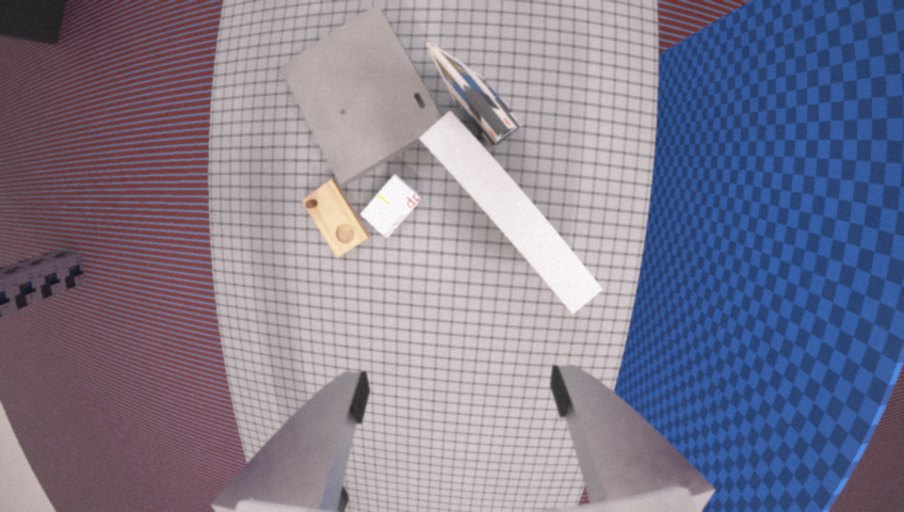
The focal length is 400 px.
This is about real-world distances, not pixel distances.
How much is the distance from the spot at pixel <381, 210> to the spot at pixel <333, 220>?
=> 0.05 m
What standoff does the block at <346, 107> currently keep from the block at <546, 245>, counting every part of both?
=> 0.01 m
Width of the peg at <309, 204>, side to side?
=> 0.01 m
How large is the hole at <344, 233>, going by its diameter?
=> 0.02 m
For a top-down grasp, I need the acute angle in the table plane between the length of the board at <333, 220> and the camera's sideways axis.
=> 58 degrees
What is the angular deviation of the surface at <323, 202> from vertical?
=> 89 degrees
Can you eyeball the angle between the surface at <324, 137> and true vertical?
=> 90 degrees
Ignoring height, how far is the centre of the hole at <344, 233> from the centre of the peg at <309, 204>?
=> 0.05 m
